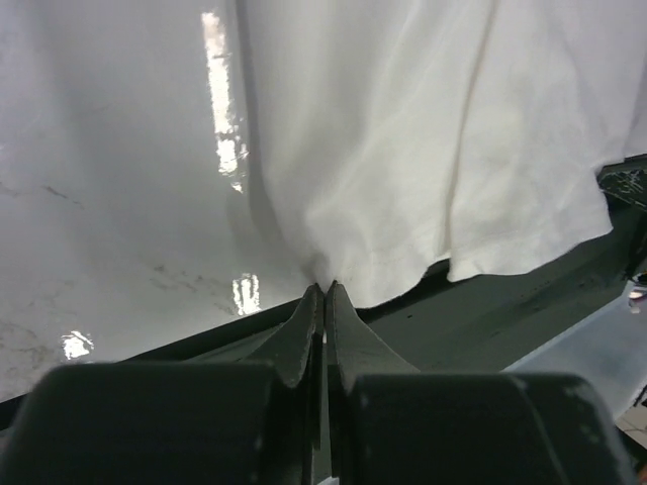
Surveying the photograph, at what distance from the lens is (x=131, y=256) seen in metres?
0.121

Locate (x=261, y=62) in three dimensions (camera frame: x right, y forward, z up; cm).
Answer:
(-2.0, 11.4, 5.2)

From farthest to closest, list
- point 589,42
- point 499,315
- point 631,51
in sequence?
point 499,315
point 631,51
point 589,42

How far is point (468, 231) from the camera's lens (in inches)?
7.17

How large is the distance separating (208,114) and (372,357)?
81mm

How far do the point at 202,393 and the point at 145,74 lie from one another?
0.095 metres

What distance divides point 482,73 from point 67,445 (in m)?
0.170

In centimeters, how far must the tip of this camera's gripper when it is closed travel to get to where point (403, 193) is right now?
5.2

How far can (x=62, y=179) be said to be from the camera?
0.332 ft

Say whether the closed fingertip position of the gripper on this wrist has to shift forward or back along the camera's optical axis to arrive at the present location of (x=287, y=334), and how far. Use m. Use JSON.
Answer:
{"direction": "back", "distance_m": 0.055}

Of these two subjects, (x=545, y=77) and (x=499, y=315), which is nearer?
(x=545, y=77)

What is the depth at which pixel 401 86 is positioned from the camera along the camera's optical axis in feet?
0.460

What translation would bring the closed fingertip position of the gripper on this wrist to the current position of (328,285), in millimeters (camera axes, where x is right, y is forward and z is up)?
(1, 13, 2)

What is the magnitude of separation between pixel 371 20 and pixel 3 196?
0.113m

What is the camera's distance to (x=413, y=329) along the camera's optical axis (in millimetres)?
223

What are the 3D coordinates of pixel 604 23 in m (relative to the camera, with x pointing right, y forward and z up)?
(0.128, 0.183, 0.103)

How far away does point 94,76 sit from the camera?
95mm

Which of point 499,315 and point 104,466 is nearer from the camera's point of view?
point 104,466

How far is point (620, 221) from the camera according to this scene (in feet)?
1.024

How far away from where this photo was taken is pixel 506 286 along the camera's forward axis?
0.855 ft

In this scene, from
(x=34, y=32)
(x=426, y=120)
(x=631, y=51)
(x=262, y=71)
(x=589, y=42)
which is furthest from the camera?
(x=631, y=51)

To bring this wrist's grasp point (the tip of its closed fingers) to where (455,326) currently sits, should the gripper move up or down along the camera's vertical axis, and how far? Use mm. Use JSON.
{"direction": "down", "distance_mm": 33}

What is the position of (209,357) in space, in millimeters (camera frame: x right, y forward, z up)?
(-47, 156, -45)

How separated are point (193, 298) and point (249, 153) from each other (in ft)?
0.180

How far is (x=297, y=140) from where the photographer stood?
0.131 m

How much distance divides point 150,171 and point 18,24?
41 millimetres

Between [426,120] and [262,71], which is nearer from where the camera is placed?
[262,71]
